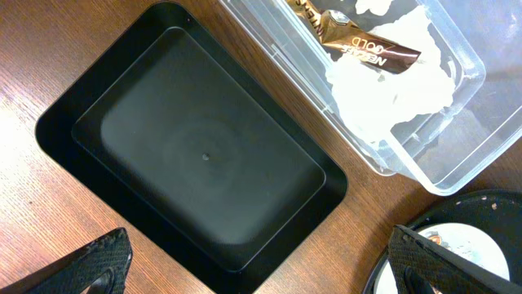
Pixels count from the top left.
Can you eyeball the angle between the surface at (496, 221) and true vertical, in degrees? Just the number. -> 89
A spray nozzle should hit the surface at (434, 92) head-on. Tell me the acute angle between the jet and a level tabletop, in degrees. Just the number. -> 81
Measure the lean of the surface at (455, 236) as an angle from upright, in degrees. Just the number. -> 73
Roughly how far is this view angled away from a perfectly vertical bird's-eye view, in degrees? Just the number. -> 9
